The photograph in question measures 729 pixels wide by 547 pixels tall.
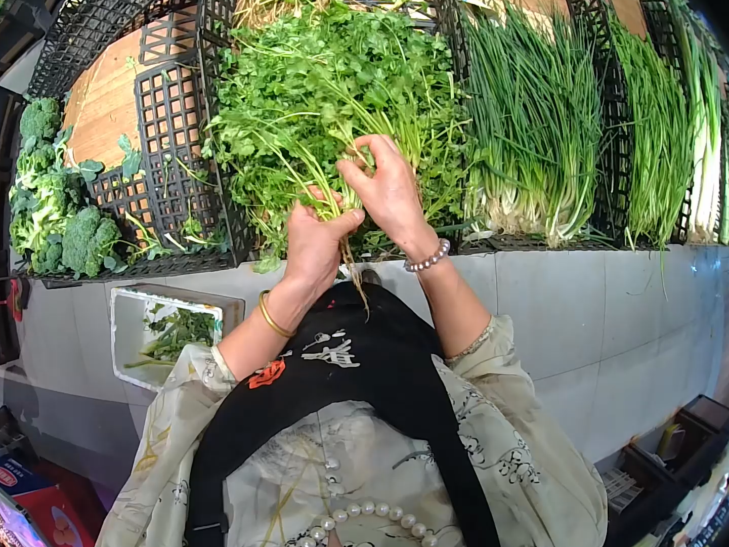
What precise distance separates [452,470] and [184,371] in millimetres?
330

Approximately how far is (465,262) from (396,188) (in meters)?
1.205

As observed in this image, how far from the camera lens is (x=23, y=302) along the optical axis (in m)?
1.136

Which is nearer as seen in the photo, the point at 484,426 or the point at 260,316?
the point at 484,426

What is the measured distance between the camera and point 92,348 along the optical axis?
4.201ft

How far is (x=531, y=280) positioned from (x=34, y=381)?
3.068m

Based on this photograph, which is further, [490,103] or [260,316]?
[490,103]

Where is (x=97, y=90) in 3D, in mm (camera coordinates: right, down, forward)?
(-513, -392, 373)

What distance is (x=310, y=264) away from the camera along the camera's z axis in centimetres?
32.3

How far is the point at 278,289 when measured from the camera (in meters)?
0.324

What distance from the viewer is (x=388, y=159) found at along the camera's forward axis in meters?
0.309

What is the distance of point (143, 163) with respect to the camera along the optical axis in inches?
17.77

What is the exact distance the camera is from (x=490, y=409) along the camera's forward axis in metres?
0.210

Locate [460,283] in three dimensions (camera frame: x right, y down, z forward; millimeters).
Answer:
(108, 11, 337)

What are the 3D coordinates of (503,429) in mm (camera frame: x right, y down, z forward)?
(104, 107, 187)

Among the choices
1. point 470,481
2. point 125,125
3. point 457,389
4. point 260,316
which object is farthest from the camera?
point 125,125

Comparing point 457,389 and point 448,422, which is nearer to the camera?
point 448,422

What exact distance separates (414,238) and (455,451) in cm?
21.2

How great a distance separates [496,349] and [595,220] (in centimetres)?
49.3

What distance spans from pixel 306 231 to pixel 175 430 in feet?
0.784

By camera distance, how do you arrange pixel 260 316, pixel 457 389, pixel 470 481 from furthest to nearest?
1. pixel 260 316
2. pixel 457 389
3. pixel 470 481

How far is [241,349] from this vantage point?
0.322 metres

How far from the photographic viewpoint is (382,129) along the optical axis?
37.8 centimetres
